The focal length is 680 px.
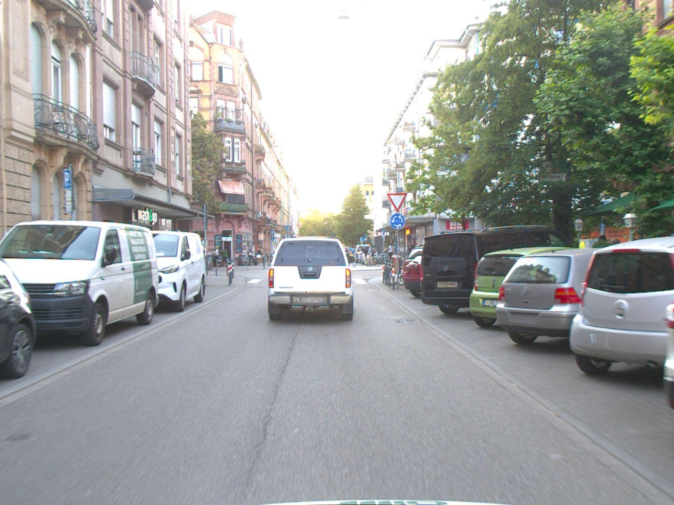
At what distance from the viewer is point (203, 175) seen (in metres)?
51.9

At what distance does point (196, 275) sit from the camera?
18527mm

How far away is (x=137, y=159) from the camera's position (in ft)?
94.3

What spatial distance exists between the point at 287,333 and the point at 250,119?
61338mm

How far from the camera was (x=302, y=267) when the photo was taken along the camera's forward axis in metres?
14.0

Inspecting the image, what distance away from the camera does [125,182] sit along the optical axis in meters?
25.9

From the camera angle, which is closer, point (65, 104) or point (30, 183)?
point (30, 183)

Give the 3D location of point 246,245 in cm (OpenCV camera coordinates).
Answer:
(-853, -68, 6466)

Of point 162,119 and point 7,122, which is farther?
point 162,119

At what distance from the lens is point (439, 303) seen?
15497 millimetres

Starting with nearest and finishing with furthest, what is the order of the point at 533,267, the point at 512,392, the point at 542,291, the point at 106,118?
the point at 512,392 < the point at 542,291 < the point at 533,267 < the point at 106,118

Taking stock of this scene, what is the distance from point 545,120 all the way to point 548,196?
256 centimetres

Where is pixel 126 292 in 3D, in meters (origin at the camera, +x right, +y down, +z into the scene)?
(-3.69, 0.67, 12.04)

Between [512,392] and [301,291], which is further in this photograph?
[301,291]

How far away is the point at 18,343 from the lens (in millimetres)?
8011

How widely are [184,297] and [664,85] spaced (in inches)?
477

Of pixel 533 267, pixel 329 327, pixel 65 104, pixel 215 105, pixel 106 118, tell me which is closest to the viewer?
pixel 533 267

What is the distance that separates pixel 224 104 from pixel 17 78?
45.1 metres

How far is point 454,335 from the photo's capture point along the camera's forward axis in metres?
12.4

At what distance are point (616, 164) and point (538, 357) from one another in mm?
12081

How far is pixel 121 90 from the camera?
83.5 ft

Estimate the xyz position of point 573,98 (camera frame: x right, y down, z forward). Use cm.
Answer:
(698, -434, 1989)

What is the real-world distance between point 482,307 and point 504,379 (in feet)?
16.0
